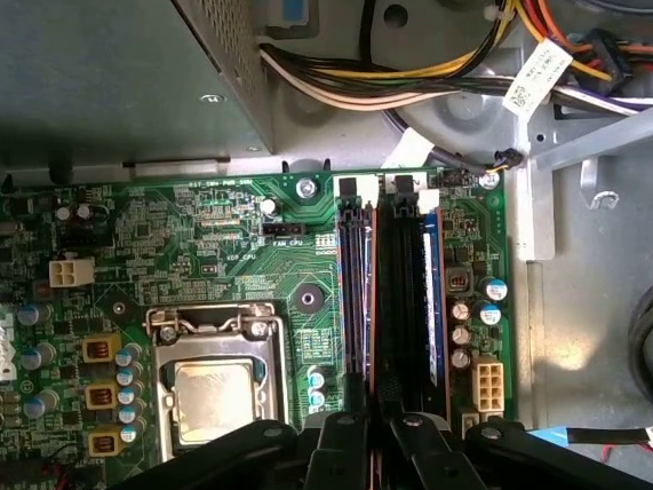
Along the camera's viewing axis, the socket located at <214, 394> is 175mm out.
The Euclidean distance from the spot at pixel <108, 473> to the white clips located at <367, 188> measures 152mm.
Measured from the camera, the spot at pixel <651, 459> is 193mm away.
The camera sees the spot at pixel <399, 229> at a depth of 162mm.
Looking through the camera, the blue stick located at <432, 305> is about 155mm away.
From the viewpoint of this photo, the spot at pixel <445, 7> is 188mm away.
